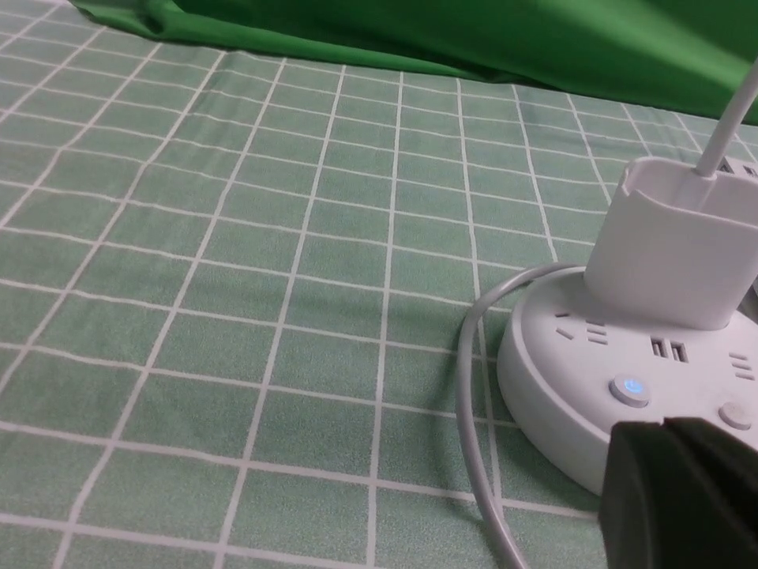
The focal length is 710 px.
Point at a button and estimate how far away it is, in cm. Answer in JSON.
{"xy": [628, 388], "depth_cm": 28.4}
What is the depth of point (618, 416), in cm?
27.7
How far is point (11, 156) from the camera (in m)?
0.427
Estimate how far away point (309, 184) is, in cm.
44.9
